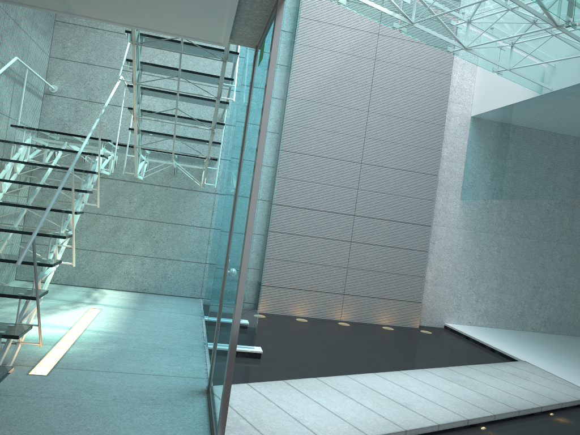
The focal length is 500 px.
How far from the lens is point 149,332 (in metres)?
4.00

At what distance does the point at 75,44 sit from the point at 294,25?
280cm

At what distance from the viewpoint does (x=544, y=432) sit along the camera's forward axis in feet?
10.4

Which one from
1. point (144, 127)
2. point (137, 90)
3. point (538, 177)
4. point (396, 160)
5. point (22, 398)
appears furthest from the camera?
point (396, 160)

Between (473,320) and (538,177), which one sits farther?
(473,320)

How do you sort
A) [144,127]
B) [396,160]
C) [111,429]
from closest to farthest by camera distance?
[111,429] < [144,127] < [396,160]

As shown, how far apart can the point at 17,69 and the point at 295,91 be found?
2.82 metres

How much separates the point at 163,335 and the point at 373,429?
1.95 m

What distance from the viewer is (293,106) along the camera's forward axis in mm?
5768

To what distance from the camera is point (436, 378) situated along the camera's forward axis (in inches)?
151

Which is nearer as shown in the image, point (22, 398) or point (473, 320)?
point (22, 398)

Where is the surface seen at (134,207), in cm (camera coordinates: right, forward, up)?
(-173, 559, -8)

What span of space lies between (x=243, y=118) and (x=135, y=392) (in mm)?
1757

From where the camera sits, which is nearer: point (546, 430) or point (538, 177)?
point (546, 430)

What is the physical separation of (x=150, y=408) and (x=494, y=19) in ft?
12.9

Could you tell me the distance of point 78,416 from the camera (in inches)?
93.4

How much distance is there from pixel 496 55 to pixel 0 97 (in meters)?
4.44

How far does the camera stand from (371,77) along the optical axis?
5956 mm

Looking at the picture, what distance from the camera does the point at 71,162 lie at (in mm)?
5462

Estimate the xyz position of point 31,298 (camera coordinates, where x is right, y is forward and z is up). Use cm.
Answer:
(-146, 283, -55)

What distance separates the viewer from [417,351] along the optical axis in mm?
4866

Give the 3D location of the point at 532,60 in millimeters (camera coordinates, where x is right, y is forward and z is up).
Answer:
(2409, 4994, 1385)

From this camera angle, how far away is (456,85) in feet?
20.9
